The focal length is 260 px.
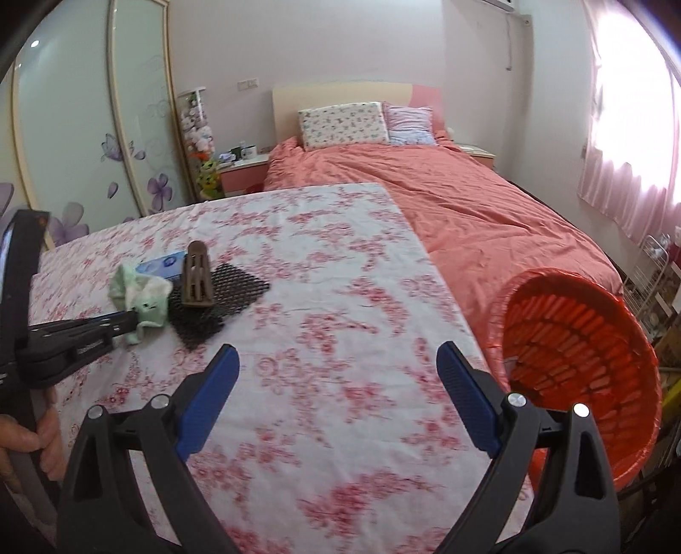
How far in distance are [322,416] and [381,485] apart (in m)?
0.06

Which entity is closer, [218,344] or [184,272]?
[218,344]

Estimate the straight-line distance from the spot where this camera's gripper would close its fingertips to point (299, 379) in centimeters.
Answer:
5.8

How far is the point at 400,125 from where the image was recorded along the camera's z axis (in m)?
1.85

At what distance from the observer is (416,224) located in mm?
849

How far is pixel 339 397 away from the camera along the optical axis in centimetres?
15.7

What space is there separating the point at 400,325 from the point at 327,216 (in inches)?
8.05

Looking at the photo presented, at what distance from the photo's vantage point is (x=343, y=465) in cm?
12.2

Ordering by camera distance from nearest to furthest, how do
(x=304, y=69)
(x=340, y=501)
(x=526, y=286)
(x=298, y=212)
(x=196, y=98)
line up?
(x=340, y=501)
(x=526, y=286)
(x=298, y=212)
(x=196, y=98)
(x=304, y=69)

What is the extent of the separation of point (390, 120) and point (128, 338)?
2224mm

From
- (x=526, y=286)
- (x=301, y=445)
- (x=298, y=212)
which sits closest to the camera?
(x=301, y=445)

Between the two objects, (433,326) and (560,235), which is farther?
(560,235)

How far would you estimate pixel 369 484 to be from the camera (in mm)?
112

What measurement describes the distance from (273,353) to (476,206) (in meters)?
1.08

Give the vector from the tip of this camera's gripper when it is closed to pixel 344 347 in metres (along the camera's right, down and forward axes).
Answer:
(0.003, 0.014, 0.059)

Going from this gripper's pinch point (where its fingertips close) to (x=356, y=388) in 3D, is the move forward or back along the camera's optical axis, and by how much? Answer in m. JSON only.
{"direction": "forward", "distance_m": 0.033}

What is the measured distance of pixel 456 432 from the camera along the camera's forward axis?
0.13m

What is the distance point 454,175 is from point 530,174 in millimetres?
1784

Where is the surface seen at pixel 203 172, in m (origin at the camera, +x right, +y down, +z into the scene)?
(-1.148, -0.897, 1.869)

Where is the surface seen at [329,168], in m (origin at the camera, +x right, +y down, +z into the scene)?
(-0.054, -0.629, 1.402)

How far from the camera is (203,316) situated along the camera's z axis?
19.9cm

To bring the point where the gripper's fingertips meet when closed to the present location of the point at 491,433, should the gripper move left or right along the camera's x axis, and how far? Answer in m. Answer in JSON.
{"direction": "right", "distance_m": 0.046}

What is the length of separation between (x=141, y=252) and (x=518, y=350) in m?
0.59

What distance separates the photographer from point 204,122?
165.0 cm

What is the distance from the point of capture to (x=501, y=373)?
0.532 feet

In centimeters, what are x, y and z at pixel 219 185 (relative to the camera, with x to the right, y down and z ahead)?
(-104.1, -81.2, 200.8)

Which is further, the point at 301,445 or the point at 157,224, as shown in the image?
the point at 157,224
